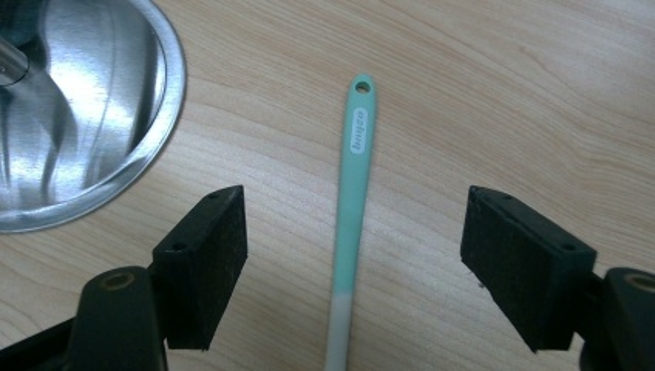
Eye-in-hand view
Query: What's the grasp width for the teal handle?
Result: 1.2 cm.
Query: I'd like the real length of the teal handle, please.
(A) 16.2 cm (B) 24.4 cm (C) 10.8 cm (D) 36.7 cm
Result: C
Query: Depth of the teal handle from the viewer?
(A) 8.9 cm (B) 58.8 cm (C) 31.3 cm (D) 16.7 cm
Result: D
